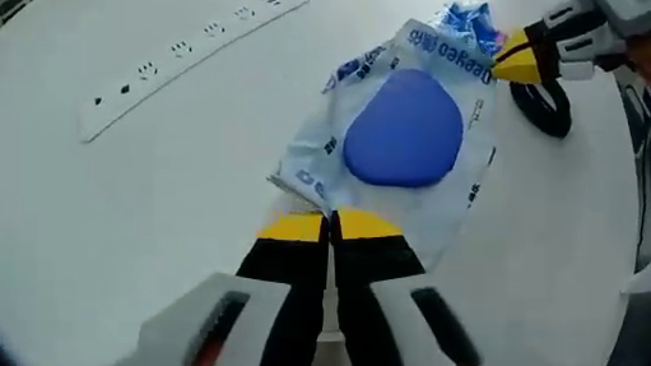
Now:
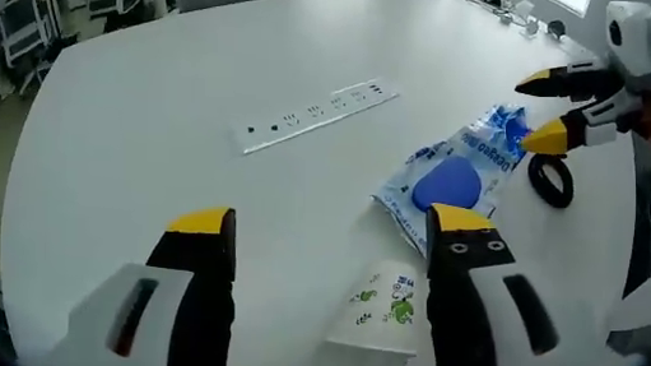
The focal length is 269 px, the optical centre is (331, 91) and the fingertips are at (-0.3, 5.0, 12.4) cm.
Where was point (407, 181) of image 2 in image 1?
[332, 130]
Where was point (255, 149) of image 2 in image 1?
[101, 129]
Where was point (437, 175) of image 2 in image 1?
[383, 106]
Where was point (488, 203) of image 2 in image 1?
[476, 142]
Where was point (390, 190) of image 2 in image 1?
[306, 154]
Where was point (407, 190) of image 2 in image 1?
[334, 148]
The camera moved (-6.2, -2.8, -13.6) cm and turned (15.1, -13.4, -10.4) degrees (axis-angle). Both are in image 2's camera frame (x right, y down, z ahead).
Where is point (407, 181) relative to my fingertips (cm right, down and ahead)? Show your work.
Same point in image 1: (332, 130)
Lens distortion: too large to triangulate
Estimated depth: about 30.9 cm
Right of the camera: about 9.3 cm
Down from the camera: about 11.1 cm
Offset = (right, down, depth) - fingertips = (9.3, 11.1, 30.9) - (-0.3, 5.0, 12.4) = (9.6, 6.1, 18.5) cm
Between the fingers? no
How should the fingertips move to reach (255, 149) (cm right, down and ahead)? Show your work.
Same point in image 1: (101, 129)
Lens distortion: too large to triangulate
Estimated depth: about 33.6 cm
Right of the camera: about -9.9 cm
Down from the camera: about 7.6 cm
Offset = (right, down, depth) - fingertips = (-9.9, 7.6, 33.6) - (-0.3, 5.0, 12.4) = (-9.6, 2.6, 21.2) cm
Between the fingers? no
